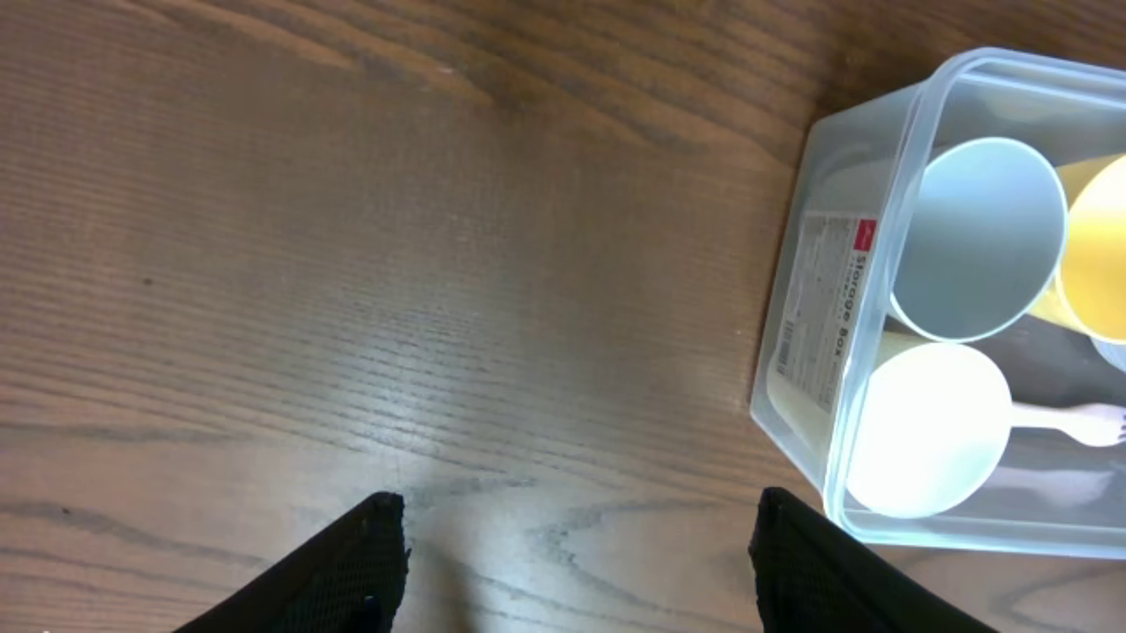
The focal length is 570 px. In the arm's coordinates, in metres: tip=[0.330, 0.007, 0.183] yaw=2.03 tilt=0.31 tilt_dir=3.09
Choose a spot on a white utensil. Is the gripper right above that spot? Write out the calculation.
White utensil: pixel (1093, 422)
Going straight down, the gripper lands at: (505, 312)
Offset right in the image: about 0.344 m
Offset up in the image: about -0.069 m
Image right, in the arm's axes = (cos(yaw), sin(yaw)) = (cos(2.03), sin(2.03)) = (-0.443, 0.896)
Image up, in the arm's axes = (-sin(yaw), cos(yaw)) = (-0.896, -0.443)
Move = offset right * image right + offset up * image up = 0.344 * (-0.443, 0.896) + (-0.069) * (-0.896, -0.443) = (-0.091, 0.339) m
New position = tip + move = (0.330, 0.007) + (-0.091, 0.339) = (0.239, 0.346) m
Length of the move = sqrt((-0.091)^2 + 0.339^2) = 0.351 m
Lined up (within 0.02 m)? 0.351 >= 0.02, so no
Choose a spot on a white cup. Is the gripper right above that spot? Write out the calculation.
White cup: pixel (987, 231)
Going straight down, the gripper lands at: (505, 312)
Offset right in the image: about 0.197 m
Offset up in the image: about 0.044 m
Image right, in the arm's axes = (cos(yaw), sin(yaw)) = (cos(2.03), sin(2.03)) = (-0.443, 0.896)
Image up, in the arm's axes = (-sin(yaw), cos(yaw)) = (-0.896, -0.443)
Move = offset right * image right + offset up * image up = 0.197 * (-0.443, 0.896) + 0.044 * (-0.896, -0.443) = (-0.127, 0.157) m
New position = tip + move = (0.330, 0.007) + (-0.127, 0.157) = (0.203, 0.164) m
Length of the move = sqrt((-0.127)^2 + 0.157^2) = 0.202 m
Lined up (within 0.02 m)? 0.202 >= 0.02, so no
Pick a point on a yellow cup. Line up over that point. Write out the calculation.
Yellow cup: pixel (1081, 305)
Going straight down, the gripper lands at: (505, 312)
Offset right in the image: about 0.226 m
Offset up in the image: about 0.015 m
Image right, in the arm's axes = (cos(yaw), sin(yaw)) = (cos(2.03), sin(2.03)) = (-0.443, 0.896)
Image up, in the arm's axes = (-sin(yaw), cos(yaw)) = (-0.896, -0.443)
Move = offset right * image right + offset up * image up = 0.226 * (-0.443, 0.896) + 0.015 * (-0.896, -0.443) = (-0.114, 0.196) m
New position = tip + move = (0.330, 0.007) + (-0.114, 0.196) = (0.216, 0.203) m
Length of the move = sqrt((-0.114)^2 + 0.196^2) = 0.227 m
Lined up already (within 0.02 m)? 0.227 >= 0.02, so no
